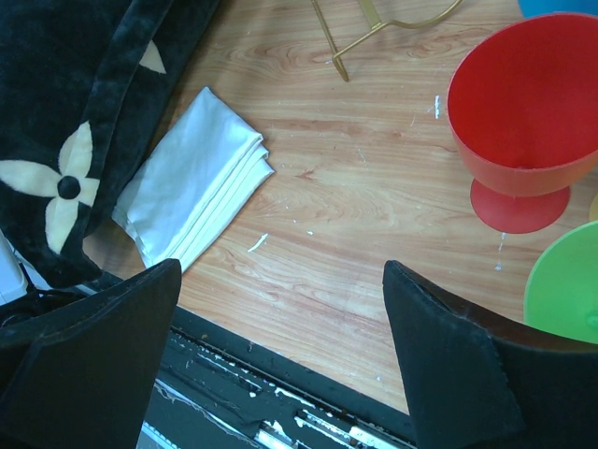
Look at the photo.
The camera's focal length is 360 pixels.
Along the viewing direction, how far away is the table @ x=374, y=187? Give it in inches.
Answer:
15.2
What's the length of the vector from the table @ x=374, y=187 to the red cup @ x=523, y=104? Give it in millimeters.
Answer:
171
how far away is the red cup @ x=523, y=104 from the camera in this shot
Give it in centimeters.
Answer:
23.2
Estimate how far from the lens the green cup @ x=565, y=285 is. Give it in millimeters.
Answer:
195
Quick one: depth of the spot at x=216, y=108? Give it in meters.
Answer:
0.510
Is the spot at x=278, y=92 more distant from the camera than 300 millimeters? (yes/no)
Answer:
Yes.
